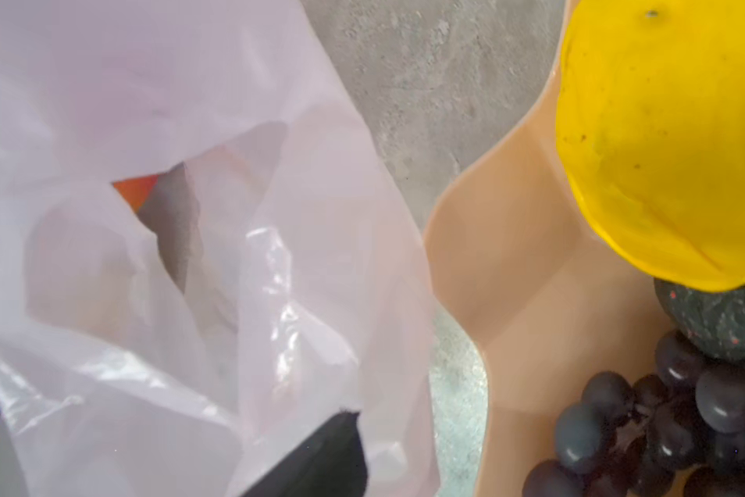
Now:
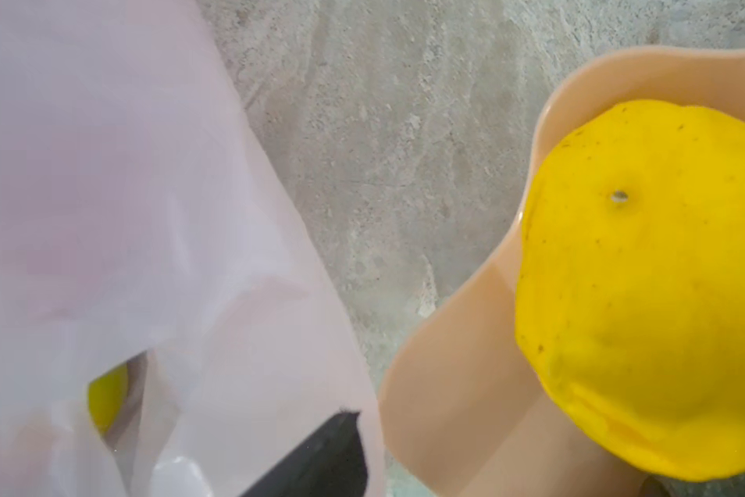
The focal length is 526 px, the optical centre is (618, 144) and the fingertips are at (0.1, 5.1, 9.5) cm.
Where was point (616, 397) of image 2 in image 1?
[650, 174]
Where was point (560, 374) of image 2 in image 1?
[600, 161]
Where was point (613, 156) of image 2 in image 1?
out of view
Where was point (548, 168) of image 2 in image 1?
[585, 4]
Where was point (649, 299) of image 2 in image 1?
[679, 86]
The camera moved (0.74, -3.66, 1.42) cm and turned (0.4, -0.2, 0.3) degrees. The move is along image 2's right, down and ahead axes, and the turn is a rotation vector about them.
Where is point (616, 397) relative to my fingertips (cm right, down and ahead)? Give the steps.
Same point in image 1: (650, 174)
Lens distortion: small
Without the rotation = (650, 174) rotated by (-0.4, 0.2, -0.3) degrees = (652, 178)
Parallax in y = 178 - 397 = -219 px
Pixels from centre = 178 - 144 = 34 px
Depth = (focal length * move down - pixels from centre * move ahead) / parallax = (526 * (-3.66) - 34 * 1.42) / (-219) = (-1925.16 - 48.28) / (-219) = -1973.44 / (-219) = 9.0 cm
Right of the camera: about 0.0 cm
Down from the camera: about 4.1 cm
From the fingertips = (right, down, depth) - fingertips = (0.0, 4.1, 9.0) - (0.1, 5.1, 9.5) = (-0.1, -1.0, -0.5) cm
Between the fingers? maybe
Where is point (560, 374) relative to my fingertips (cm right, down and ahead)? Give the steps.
Same point in image 1: (600, 161)
Lens distortion: small
Without the rotation = (600, 161) rotated by (-0.4, 0.2, -0.3) degrees = (602, 165)
Parallax in y = 165 - 374 = -209 px
Pixels from centre = 165 - 144 = 21 px
Depth = (focal length * move down - pixels from centre * move ahead) / parallax = (526 * (-3.66) - 21 * 1.42) / (-209) = (-1925.16 - 29.82) / (-209) = -1954.98 / (-209) = 9.4 cm
Right of the camera: about -1.0 cm
Down from the camera: about 3.8 cm
From the fingertips = (right, down, depth) - fingertips = (-1.0, 3.8, 9.4) - (0.1, 5.1, 9.5) = (-1.1, -1.3, -0.1) cm
Between the fingers? maybe
